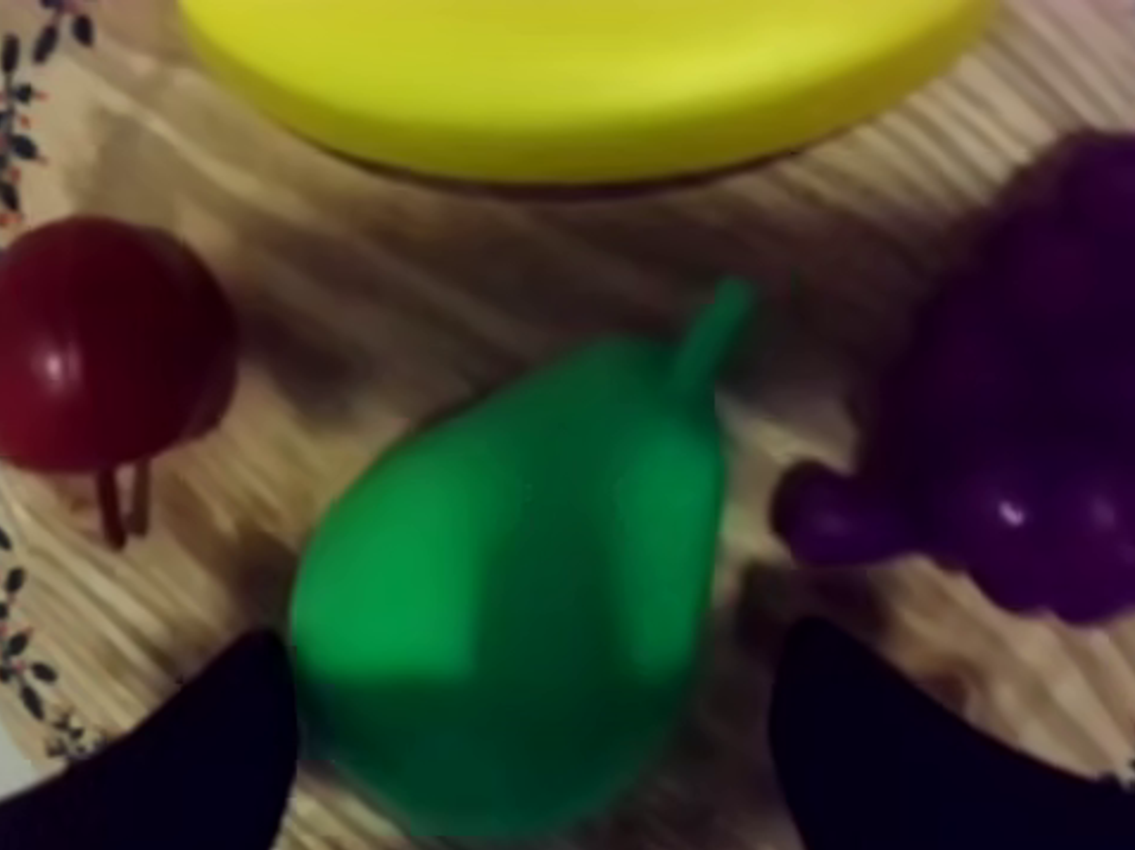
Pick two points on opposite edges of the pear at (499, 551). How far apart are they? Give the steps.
Real size ≈ 6.0 cm
Edge pixels: (317, 528), (712, 578)
Apparent size = sqrt((712 - 317)^2 + (578 - 528)^2) = 398 px
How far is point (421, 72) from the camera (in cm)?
12.9
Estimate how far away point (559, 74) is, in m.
0.125
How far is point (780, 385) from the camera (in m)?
0.164
